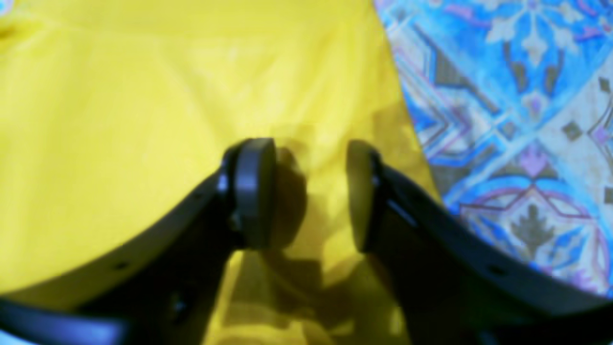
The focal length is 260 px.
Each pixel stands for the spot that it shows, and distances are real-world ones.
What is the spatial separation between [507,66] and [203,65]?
148 mm

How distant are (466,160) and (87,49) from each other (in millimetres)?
199

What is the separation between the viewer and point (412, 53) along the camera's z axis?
127 millimetres

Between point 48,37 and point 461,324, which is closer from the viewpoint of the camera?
point 461,324

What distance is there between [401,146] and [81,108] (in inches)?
6.34

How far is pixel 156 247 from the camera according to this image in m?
0.06

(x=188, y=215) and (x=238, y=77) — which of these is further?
(x=238, y=77)

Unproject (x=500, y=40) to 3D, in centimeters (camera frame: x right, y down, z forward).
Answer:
(9.3, -6.4, 12.5)

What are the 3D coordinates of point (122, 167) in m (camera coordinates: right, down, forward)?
(-0.090, -0.002, 0.127)

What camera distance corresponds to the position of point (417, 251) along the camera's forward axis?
0.07 metres

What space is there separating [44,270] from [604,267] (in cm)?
24.9

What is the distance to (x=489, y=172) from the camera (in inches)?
4.59

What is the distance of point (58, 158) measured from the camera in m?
0.13

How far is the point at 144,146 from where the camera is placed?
12.8 centimetres

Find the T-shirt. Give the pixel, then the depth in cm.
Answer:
(119, 143), 12.9 cm

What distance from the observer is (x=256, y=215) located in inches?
3.32

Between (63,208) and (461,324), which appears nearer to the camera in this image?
(461,324)

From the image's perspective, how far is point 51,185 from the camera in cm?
12.8
